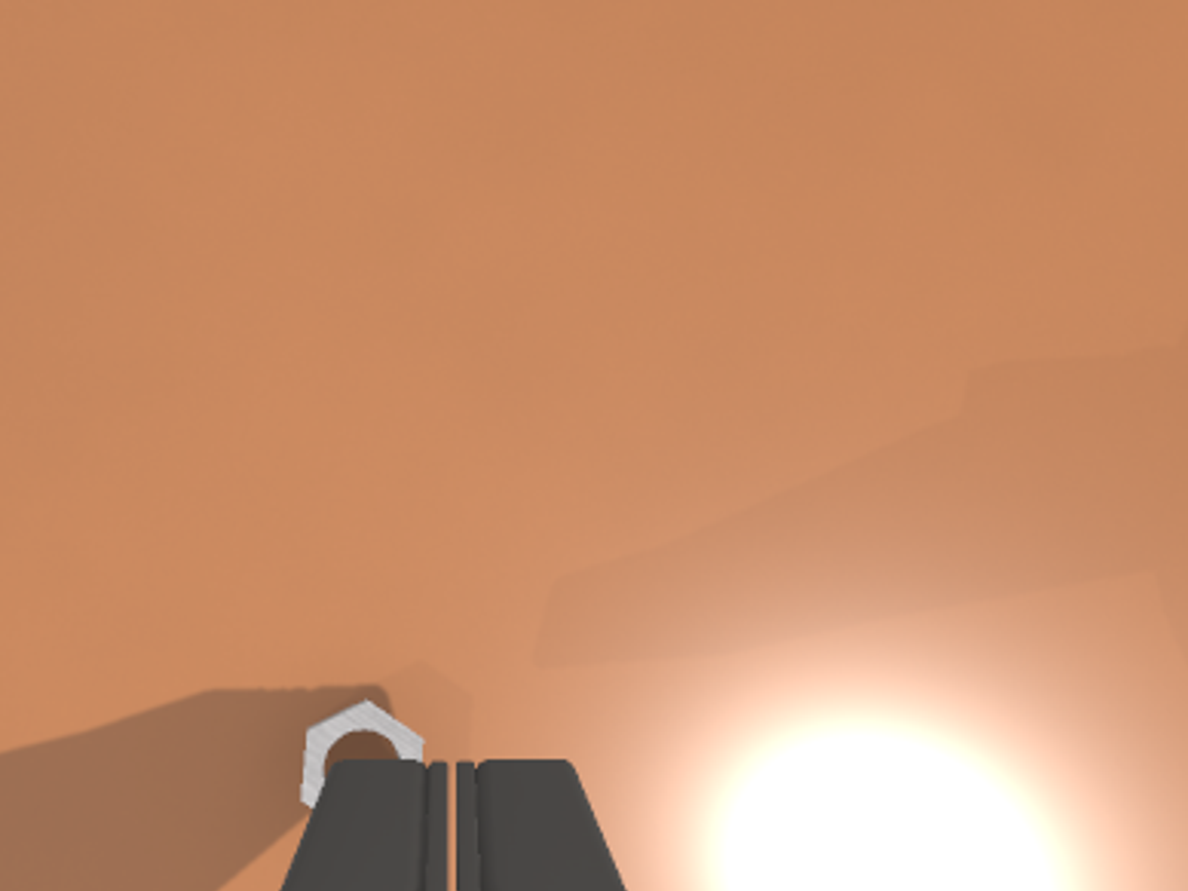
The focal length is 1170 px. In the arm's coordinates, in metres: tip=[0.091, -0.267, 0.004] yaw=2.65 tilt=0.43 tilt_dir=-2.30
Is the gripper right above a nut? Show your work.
Nut: at (341, 724)
Spot straight below the gripper: (426, 774)
Gap right in the picture ≈ -0.010 m
Gap up in the picture ≈ 0.006 m
Picture right, in the arm's axes = (cos(yaw), sin(yaw)) = (cos(2.65), sin(2.65)) = (-0.882, 0.472)
Picture up, in the arm's axes = (-sin(yaw), cos(yaw)) = (-0.472, -0.882)
Move = gap right * picture right + gap up * picture up = -0.010 * (-0.882, 0.472) + 0.006 * (-0.472, -0.882) = (0.006, -0.010) m
New position = tip + move = (0.091, -0.267) + (0.006, -0.010) = (0.097, -0.277) m
Distance to move = sqrt(0.006^2 + (-0.010)^2) = 0.012 m
Lined up (within 0.02 m)? 0.012 < 0.02, so yes
